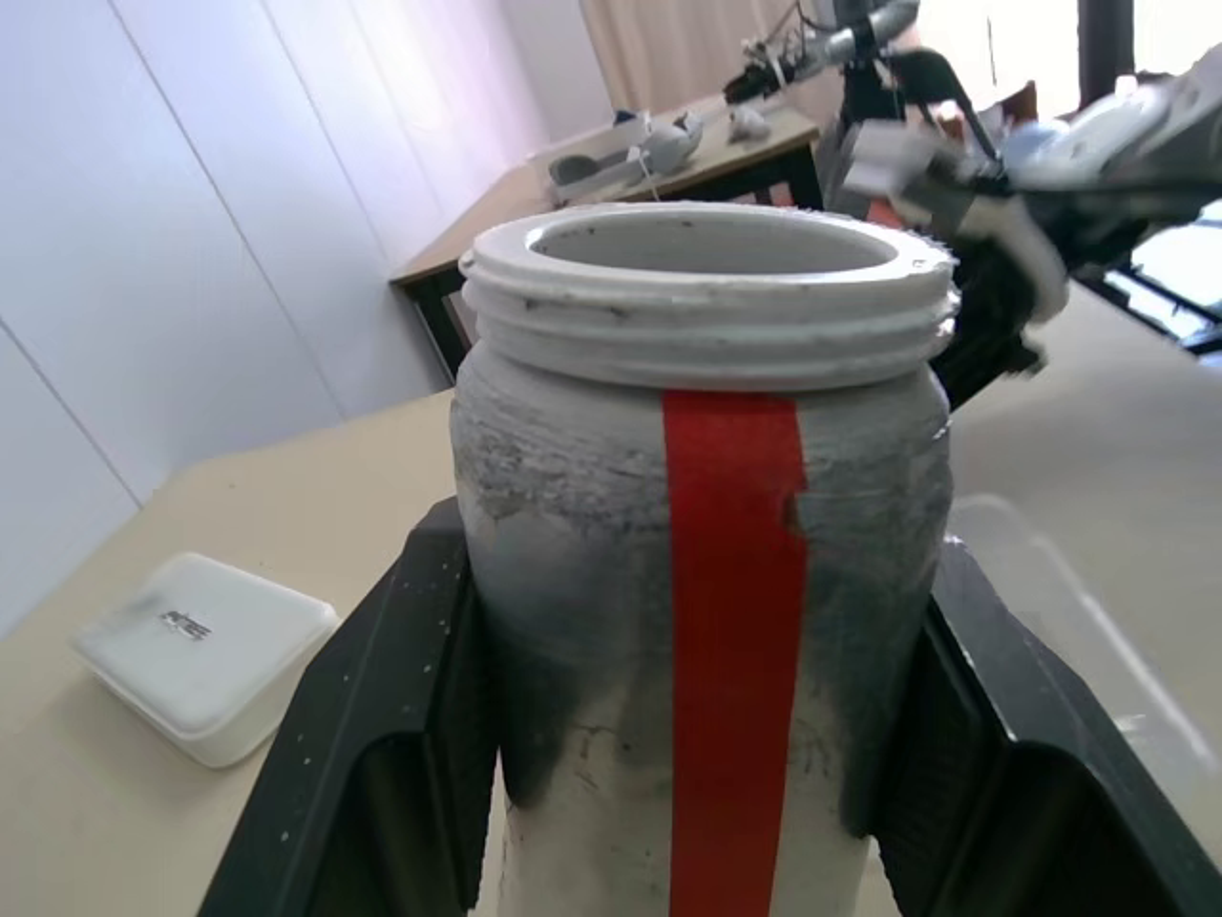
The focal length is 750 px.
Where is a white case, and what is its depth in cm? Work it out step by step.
Position in the image: (205, 650)
Edges: (146, 716), (262, 579)
Size in the image = sqrt((262 - 146)**2 + (716 - 579)**2) = 180 px
True size ~ 9.3 cm
Depth = focal length * true size / size in the image = 750 * 9.3 / 180 = 38.8 cm
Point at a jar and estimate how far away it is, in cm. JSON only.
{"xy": [697, 421], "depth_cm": 5.6}
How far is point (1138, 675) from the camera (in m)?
0.229
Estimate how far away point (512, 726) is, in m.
0.073
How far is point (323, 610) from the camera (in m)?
0.380
